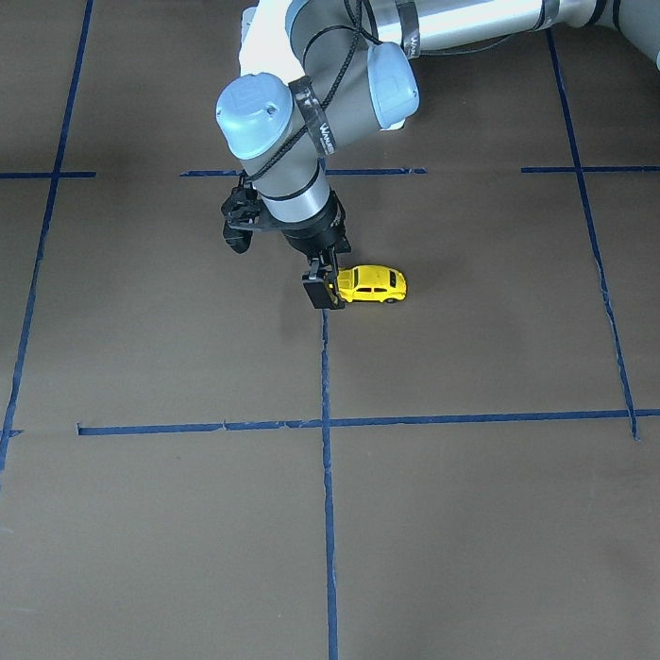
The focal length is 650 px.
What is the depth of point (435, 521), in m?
0.79
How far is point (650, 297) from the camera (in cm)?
93.1
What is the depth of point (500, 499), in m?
0.81
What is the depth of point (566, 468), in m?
0.82
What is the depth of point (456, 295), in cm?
92.1
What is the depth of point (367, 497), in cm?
80.0
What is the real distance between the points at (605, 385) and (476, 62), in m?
0.60
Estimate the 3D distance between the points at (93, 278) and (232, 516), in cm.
39.0
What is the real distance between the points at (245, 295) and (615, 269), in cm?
53.4
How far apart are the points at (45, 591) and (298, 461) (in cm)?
31.9
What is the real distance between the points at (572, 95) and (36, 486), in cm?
98.2
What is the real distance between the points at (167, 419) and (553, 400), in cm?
49.8
